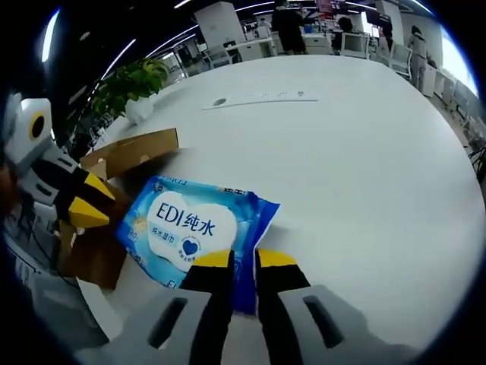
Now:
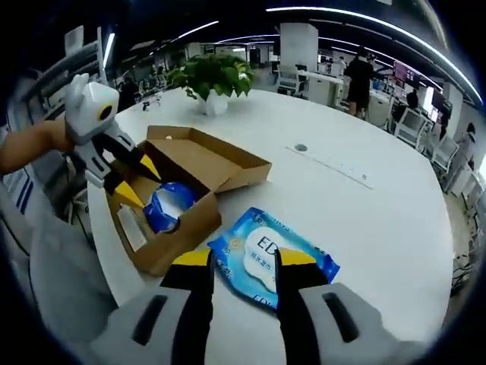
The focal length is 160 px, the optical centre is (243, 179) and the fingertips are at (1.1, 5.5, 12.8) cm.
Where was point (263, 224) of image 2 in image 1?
[163, 191]
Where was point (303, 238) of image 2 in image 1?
[207, 185]
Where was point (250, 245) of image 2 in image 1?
[150, 219]
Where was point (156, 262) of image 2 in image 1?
[92, 272]
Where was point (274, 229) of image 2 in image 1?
[175, 190]
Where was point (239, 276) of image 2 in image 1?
[151, 261]
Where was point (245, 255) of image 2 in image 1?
[148, 234]
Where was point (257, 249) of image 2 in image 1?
[157, 220]
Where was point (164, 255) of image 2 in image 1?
[95, 262]
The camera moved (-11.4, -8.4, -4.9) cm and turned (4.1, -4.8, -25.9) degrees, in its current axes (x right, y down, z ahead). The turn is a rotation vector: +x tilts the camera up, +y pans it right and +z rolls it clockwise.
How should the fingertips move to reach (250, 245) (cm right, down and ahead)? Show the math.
Match in image 1: (150, 219)
Lens distortion: too large to triangulate
Depth ~ 21.4 cm
Right of the camera ~ 1.0 cm
Down from the camera ~ 9.3 cm
From the fingertips = (right, down, depth) - fingertips = (1.0, 9.3, 21.4) - (1.1, 5.5, 12.8) = (-0.1, 3.8, 8.6) cm
Would closing now pinch that exact spot? no
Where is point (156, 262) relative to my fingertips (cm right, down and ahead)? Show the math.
Match in image 1: (92, 272)
Lens distortion: too large to triangulate
Depth ~ 18.4 cm
Right of the camera ~ -12.5 cm
Down from the camera ~ 12.0 cm
From the fingertips = (right, down, depth) - fingertips = (-12.5, 12.0, 18.4) - (1.1, 5.5, 12.8) = (-13.6, 6.5, 5.6) cm
Would closing now pinch that exact spot? no
